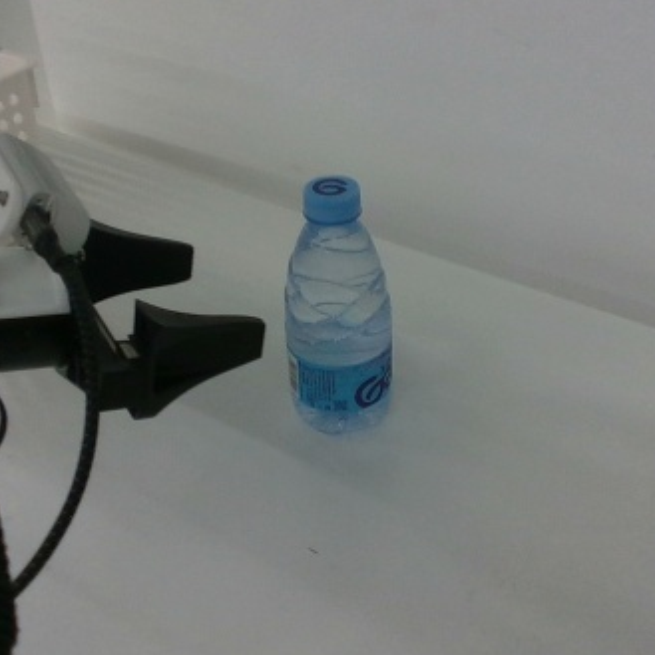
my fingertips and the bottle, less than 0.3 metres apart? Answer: no
